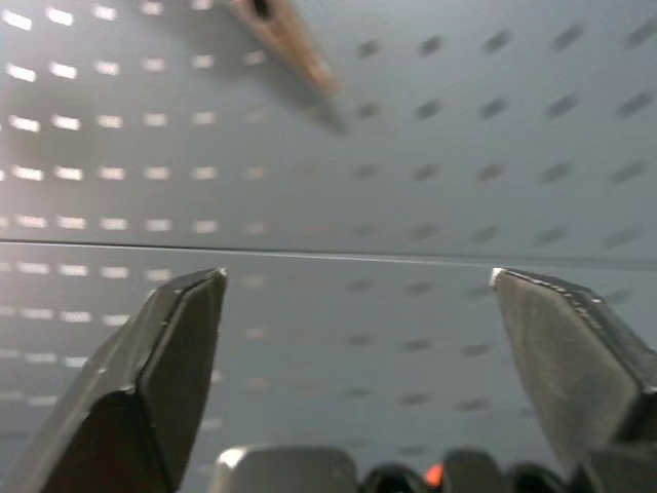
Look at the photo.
**Question:** Estimate the distance from the camera to point (565, 109).
a. 8 cm
b. 16 cm
c. 4 cm
**Answer:** b. 16 cm

**Question:** Work out whether point (519, 25) or point (183, 163) is the more distant one.
a. point (519, 25)
b. point (183, 163)
**Answer:** b. point (183, 163)

**Question:** Report the depth value at point (433, 78).
a. 8 cm
b. 4 cm
c. 17 cm
**Answer:** c. 17 cm

**Question:** What depth does the camera see point (549, 255) at?
a. 83 cm
b. 38 cm
c. 180 cm
d. 18 cm
**Answer:** d. 18 cm

**Question:** How far back from the lens is point (137, 71)?
a. 27 cm
b. 19 cm
c. 40 cm
**Answer:** b. 19 cm

